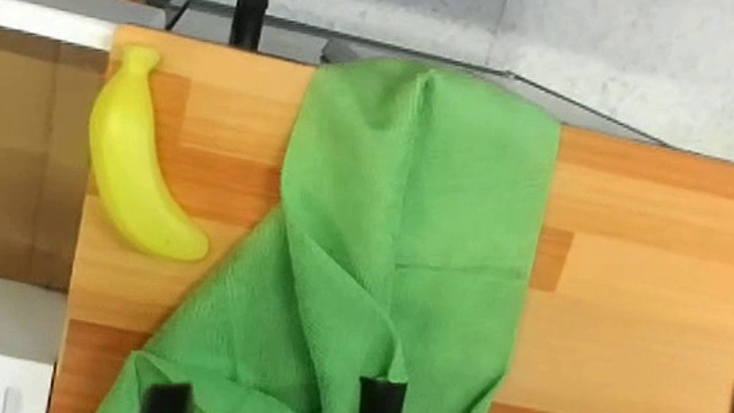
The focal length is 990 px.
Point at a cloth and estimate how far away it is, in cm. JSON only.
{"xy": [422, 189], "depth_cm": 41.7}
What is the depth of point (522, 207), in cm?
43.2
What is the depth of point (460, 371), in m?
0.451
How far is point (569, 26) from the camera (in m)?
0.966
